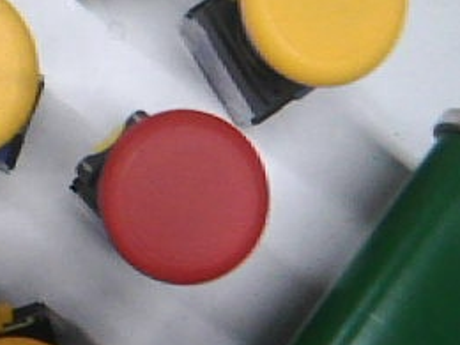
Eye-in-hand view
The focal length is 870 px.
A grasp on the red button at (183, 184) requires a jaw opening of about 3.8 cm.
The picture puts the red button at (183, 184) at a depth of 19.3 cm.
